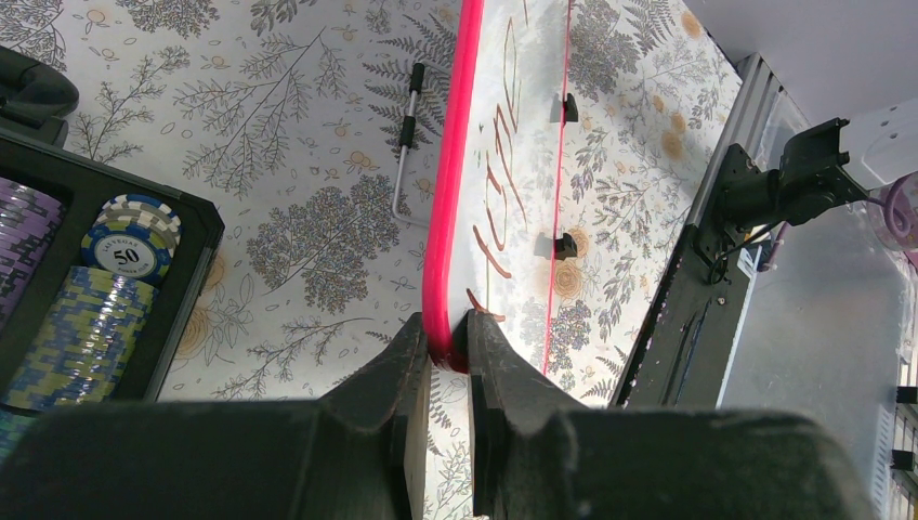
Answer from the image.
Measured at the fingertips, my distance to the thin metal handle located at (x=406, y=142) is 0.27 meters.
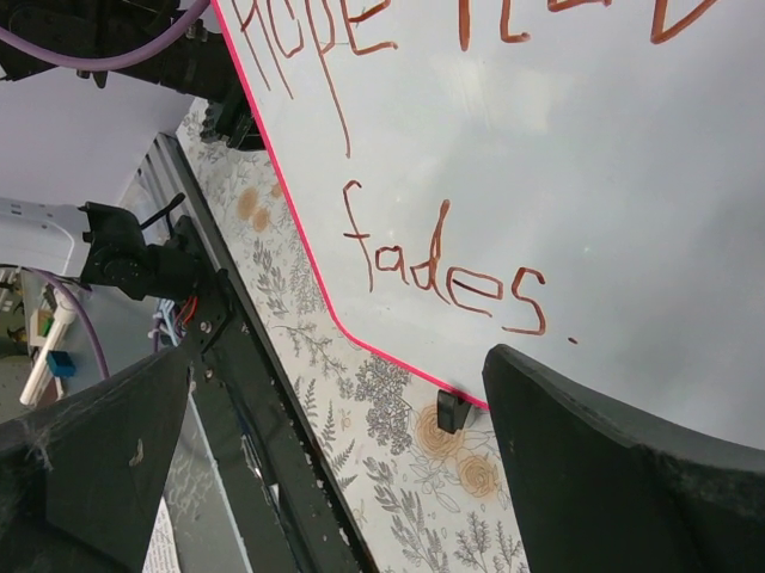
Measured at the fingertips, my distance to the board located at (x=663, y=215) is 0.12 meters.
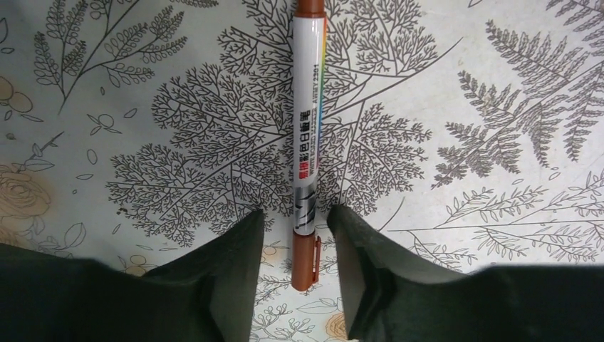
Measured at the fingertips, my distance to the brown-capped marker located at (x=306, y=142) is 0.04 meters.
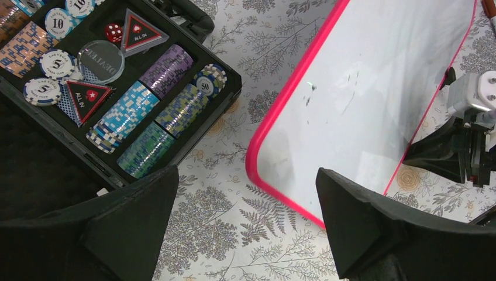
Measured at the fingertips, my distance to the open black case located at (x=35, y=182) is 0.29 meters.
